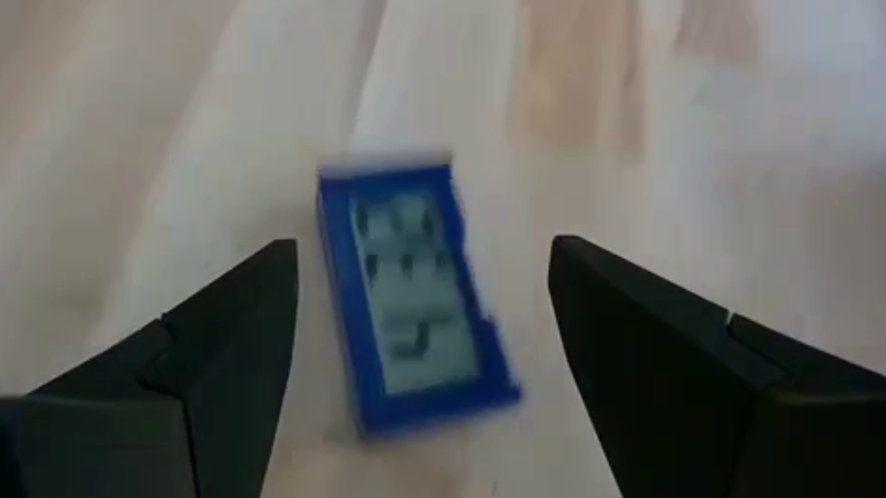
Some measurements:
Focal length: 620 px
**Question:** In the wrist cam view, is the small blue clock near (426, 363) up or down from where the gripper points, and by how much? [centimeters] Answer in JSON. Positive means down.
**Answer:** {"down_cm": 3.2}

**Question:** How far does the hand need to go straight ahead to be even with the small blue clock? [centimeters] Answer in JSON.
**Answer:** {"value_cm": 1.6}

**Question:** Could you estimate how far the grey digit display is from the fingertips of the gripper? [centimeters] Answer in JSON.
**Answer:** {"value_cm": 3.7}

